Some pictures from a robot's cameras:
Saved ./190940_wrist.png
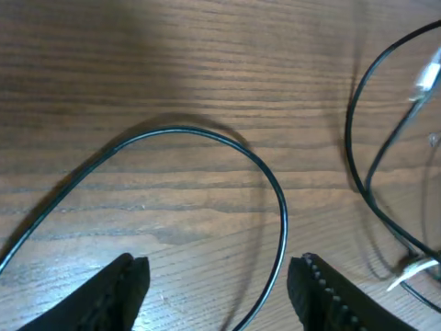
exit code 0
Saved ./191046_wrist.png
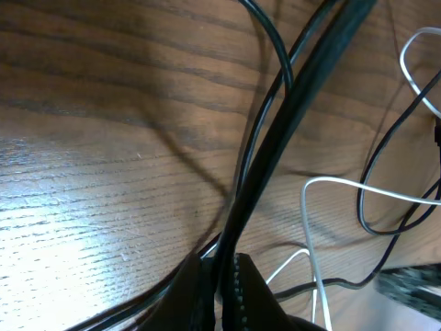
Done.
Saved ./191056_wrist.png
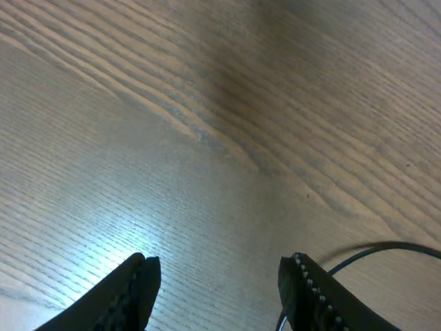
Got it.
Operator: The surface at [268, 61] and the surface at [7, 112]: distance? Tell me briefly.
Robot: Around 0.229 m.
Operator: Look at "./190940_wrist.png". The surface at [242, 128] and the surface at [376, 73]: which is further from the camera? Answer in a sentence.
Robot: I'd go with the surface at [376, 73].
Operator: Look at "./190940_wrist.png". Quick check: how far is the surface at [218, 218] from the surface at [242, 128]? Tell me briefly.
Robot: 0.065 m or so.
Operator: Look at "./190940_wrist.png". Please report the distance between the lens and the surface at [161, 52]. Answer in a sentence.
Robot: It's 0.187 m away.
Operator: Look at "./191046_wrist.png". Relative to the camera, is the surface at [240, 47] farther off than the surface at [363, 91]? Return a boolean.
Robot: False
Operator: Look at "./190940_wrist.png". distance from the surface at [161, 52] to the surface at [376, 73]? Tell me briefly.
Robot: Around 0.211 m.
